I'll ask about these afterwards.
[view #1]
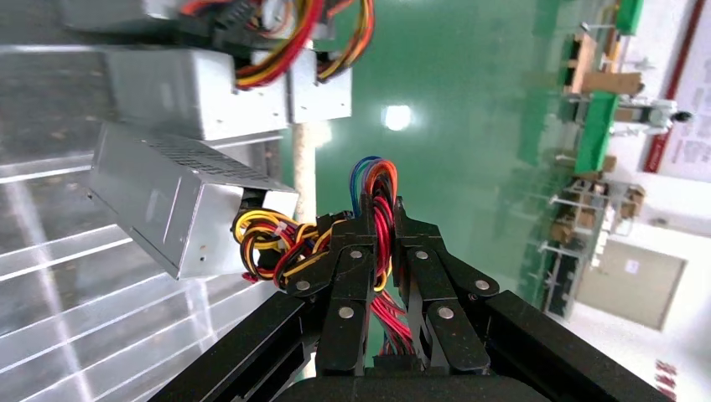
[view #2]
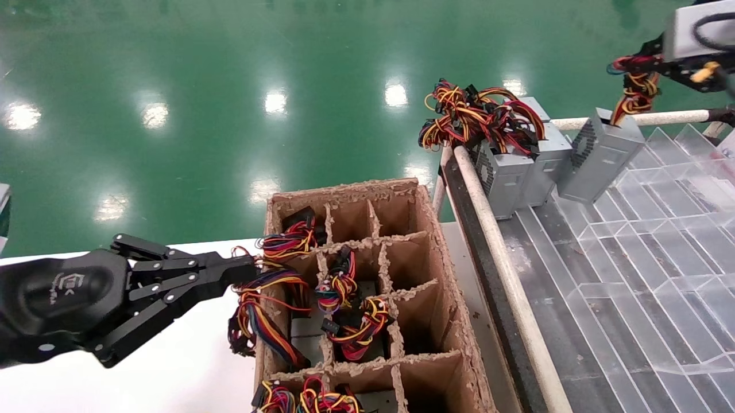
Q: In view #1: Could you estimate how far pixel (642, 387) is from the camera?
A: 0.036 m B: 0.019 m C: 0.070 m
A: C
